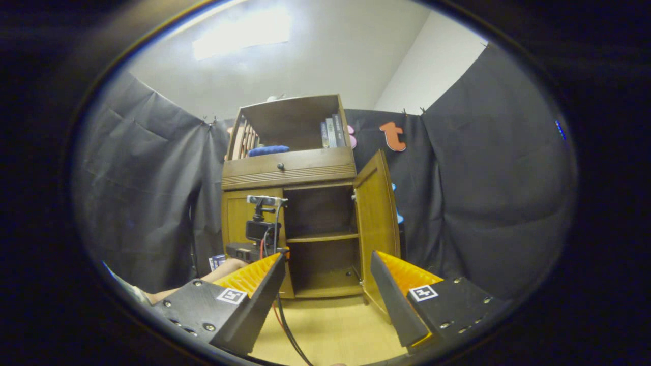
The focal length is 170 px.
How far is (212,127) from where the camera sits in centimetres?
102.5

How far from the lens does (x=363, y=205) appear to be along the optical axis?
50.8cm

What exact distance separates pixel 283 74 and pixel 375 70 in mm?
1418

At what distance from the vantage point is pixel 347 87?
7.281ft

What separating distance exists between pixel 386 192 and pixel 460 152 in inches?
39.26

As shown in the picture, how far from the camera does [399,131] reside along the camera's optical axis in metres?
1.171

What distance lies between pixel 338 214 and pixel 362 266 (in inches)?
18.33

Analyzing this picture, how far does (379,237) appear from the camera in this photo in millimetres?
383

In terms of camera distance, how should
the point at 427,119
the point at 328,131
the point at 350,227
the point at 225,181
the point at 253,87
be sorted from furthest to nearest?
the point at 253,87
the point at 427,119
the point at 350,227
the point at 328,131
the point at 225,181

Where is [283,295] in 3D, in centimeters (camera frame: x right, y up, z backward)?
(-16.7, -48.3, -48.9)

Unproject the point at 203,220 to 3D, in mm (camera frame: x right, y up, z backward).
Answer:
(-749, -235, -766)

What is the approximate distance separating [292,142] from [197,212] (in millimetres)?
844

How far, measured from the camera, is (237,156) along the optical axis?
31.68 inches

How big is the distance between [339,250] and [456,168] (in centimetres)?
101.2

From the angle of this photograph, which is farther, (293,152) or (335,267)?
(335,267)

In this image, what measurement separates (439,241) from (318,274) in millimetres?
870

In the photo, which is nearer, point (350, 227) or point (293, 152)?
point (293, 152)

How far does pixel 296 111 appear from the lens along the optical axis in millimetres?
907

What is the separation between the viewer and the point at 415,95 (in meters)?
1.440

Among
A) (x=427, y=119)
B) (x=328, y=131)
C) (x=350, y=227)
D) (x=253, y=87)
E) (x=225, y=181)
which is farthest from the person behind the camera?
(x=253, y=87)

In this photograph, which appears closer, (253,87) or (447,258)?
(447,258)

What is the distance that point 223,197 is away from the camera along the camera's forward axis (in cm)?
57.6

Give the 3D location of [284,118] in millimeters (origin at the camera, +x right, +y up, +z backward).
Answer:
(-271, 506, -949)
